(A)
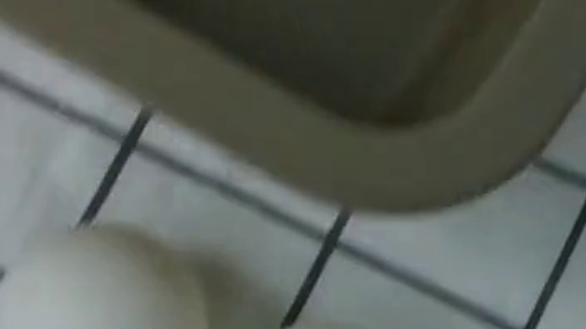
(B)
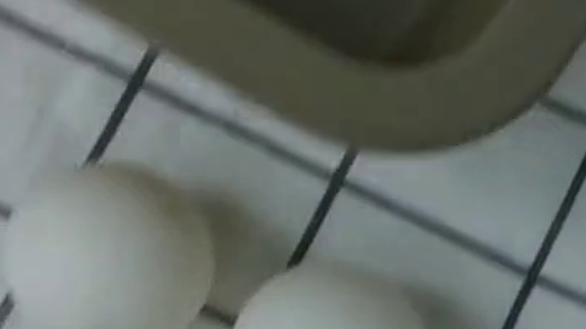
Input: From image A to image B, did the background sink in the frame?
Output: no
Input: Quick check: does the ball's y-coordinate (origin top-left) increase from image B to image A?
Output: yes
